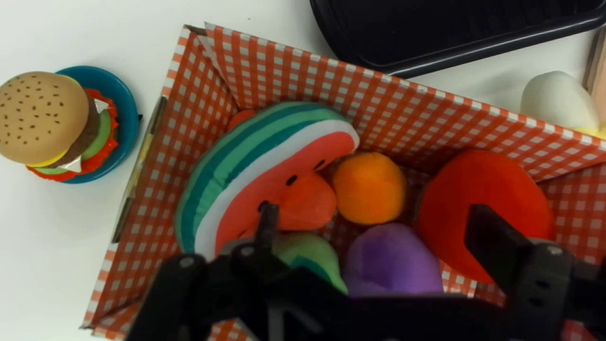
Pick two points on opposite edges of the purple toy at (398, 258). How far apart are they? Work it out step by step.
Physical size ≈ 5.8 cm
Edges: (345, 260), (437, 258)
Size in the image = sqrt((437 - 345)^2 + (260 - 258)^2) = 92 px
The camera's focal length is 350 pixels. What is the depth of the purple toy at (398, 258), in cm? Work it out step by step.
Distance = focal length * physical size / size in the image = 350 * 5.8 / 92 = 22.1 cm
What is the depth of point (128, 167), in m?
0.284
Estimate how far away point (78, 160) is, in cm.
25.1
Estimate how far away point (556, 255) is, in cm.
11.1
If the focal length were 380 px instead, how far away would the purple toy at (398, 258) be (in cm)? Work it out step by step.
Distance = focal length * physical size / size in the image = 380 * 5.8 / 92 = 24.0 cm
